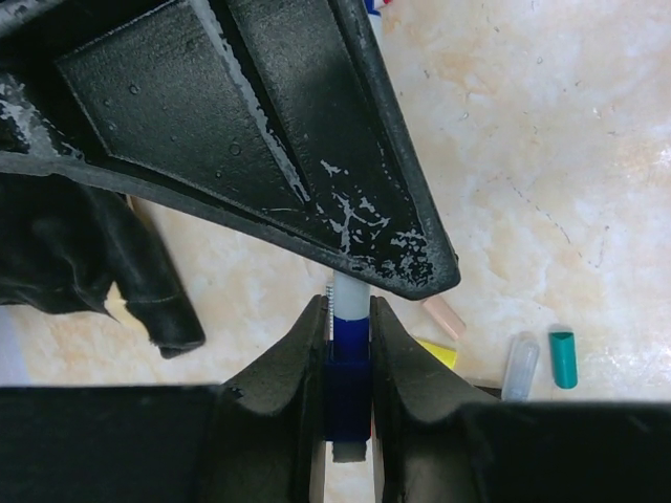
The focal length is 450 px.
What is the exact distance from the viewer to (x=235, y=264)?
35.0cm

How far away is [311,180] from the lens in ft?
0.302

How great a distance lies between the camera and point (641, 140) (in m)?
0.219

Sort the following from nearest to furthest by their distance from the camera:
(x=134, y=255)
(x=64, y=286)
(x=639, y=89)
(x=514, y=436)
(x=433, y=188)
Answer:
(x=514, y=436) → (x=639, y=89) → (x=433, y=188) → (x=134, y=255) → (x=64, y=286)

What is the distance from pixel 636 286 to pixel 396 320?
0.594ft

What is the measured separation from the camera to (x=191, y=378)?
0.396 metres

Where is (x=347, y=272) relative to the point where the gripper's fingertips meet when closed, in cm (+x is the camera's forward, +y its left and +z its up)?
(-4.8, 0.2, 1.5)

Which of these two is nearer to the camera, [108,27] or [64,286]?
[108,27]

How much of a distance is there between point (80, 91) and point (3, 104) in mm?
12

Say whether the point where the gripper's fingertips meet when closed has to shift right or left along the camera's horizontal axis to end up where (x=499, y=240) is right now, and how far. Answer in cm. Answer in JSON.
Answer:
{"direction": "right", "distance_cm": 9.0}

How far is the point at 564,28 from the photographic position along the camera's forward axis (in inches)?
8.82

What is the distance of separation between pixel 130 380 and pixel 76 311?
8.2 cm

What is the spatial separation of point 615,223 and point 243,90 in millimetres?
220

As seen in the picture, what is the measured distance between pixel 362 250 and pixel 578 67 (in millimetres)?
196

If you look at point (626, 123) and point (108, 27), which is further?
point (626, 123)

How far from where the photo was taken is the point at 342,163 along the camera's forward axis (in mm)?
91

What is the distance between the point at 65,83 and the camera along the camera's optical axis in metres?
0.085

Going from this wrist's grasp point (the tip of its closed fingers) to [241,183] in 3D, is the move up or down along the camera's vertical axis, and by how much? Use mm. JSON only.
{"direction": "up", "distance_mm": 33}

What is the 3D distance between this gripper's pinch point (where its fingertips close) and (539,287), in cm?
15.3

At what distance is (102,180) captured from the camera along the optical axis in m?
0.088

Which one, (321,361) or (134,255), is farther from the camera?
(134,255)

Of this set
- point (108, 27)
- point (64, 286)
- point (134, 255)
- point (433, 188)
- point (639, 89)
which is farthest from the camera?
point (64, 286)

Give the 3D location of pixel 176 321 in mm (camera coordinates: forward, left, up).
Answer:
(367, 127, -56)

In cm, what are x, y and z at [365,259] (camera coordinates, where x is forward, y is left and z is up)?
(9.9, -0.7, -0.2)

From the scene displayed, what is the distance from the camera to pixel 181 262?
1.225 ft

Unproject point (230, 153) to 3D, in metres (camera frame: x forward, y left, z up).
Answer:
(0.090, 0.021, 0.019)

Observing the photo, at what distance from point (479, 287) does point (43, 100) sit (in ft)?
0.781
